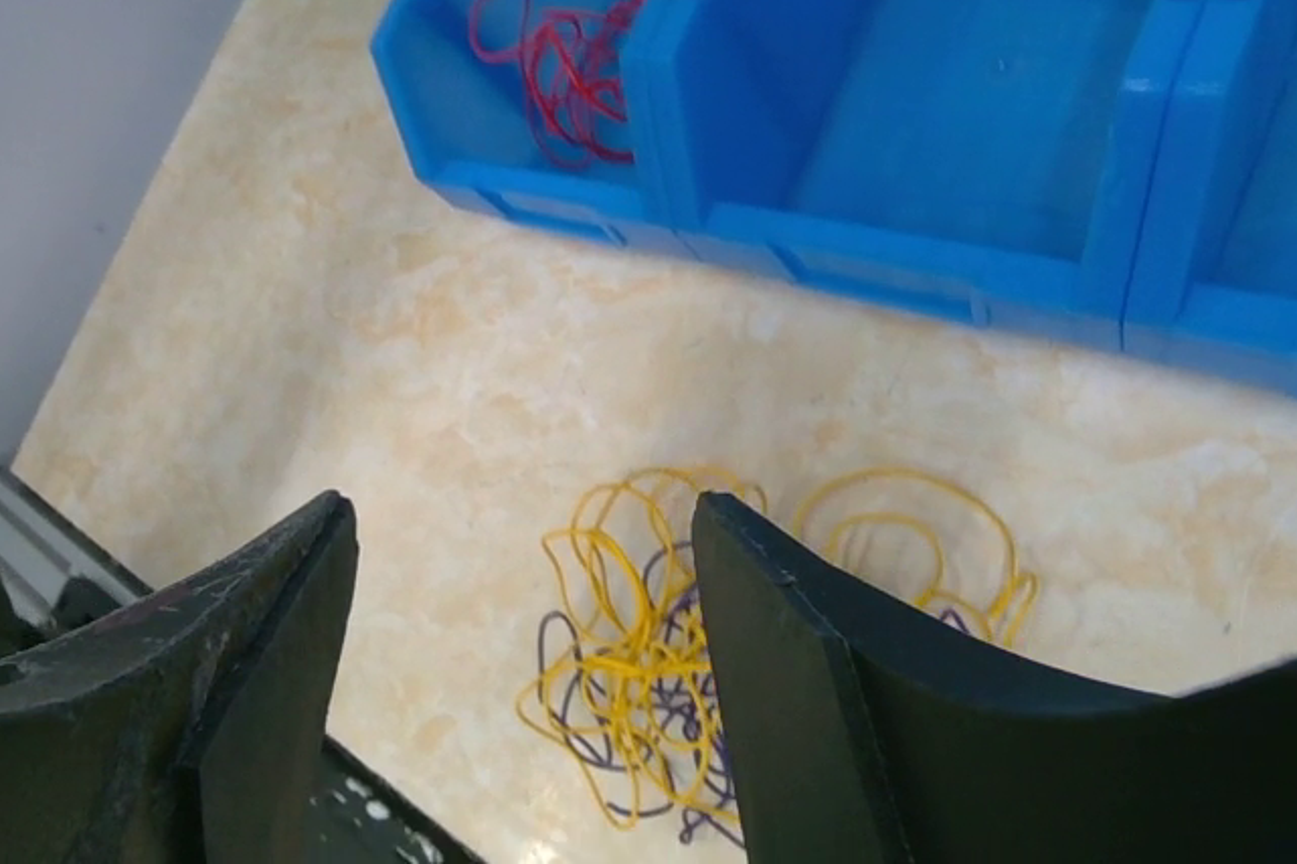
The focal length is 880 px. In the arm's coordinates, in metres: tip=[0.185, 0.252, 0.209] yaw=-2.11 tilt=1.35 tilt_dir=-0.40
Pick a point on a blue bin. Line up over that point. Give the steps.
Blue bin: pixel (1215, 296)
Spot straight below the gripper: (845, 655)
Error right in the picture ≈ 0.125 m
Error up in the picture ≈ 0.075 m
Picture right, in the arm's axes = (cos(yaw), sin(yaw)) = (cos(-2.11), sin(-2.11)) = (-0.513, -0.858)
Picture up, in the arm's axes = (-sin(yaw), cos(yaw)) = (0.858, -0.513)
Move = error right · picture right + error up · picture up = 0.125 · (-0.513, -0.858) + 0.075 · (0.858, -0.513) = (0.000, -0.146) m
Target = tip + move = (0.185, 0.252) + (0.000, -0.146) = (0.185, 0.106) m
Distance to move = √(0.000² + (-0.146)²) = 0.146 m
Lined up already (within 0.02 m)? 0.146 ≥ 0.02, so no
